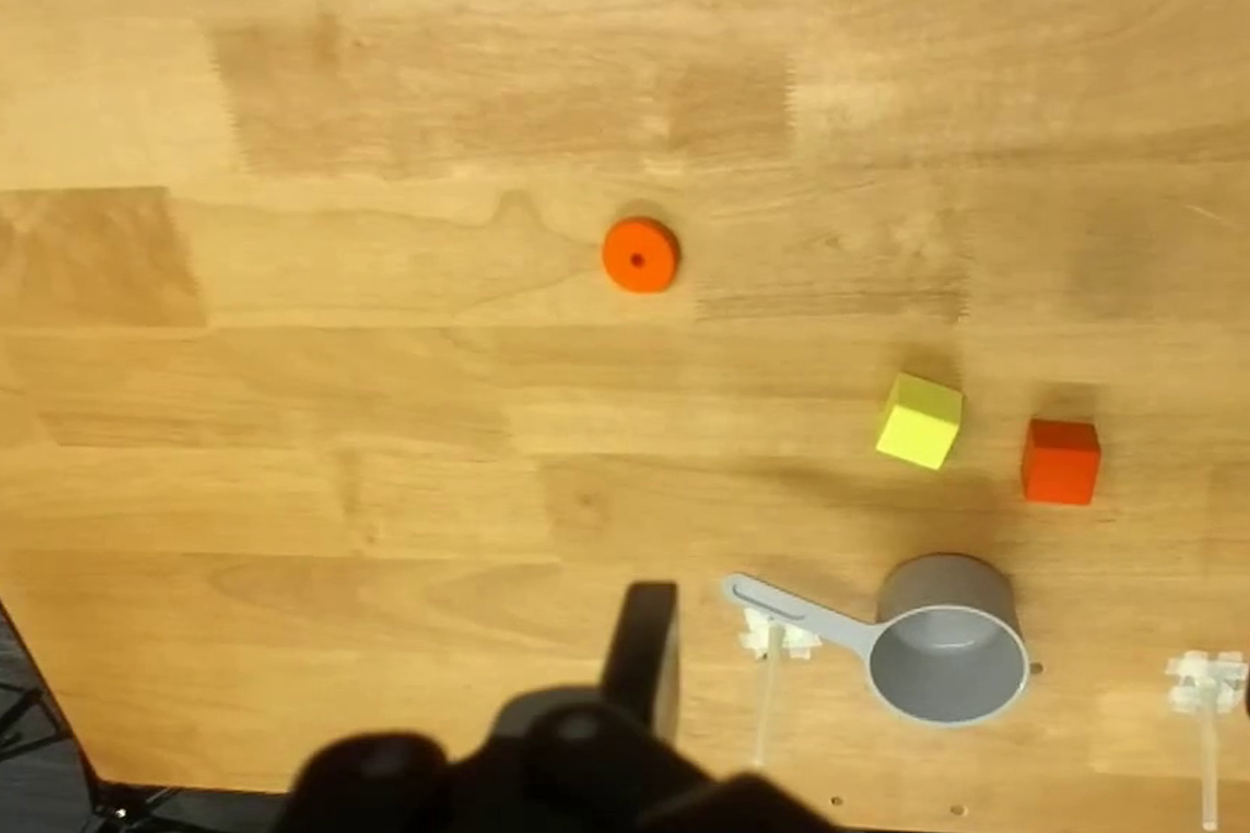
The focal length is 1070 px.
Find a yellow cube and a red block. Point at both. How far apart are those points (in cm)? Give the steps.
Yellow cube: at (917, 435), depth ≈ 53.3 cm
Red block: at (1060, 442), depth ≈ 53.3 cm
Difference across the image ≈ 7.1 cm
Depth difference = 53.3 − 53.3 = 0.0 cm
Straight-line distance = √(difference across the image² + depth difference²) = √(7.1² + 0.0²) = 7.1 cm
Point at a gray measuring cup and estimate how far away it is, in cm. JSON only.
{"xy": [943, 655], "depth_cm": 62.5}
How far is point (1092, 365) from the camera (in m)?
0.532
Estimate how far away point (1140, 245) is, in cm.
49.6
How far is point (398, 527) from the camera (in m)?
0.641
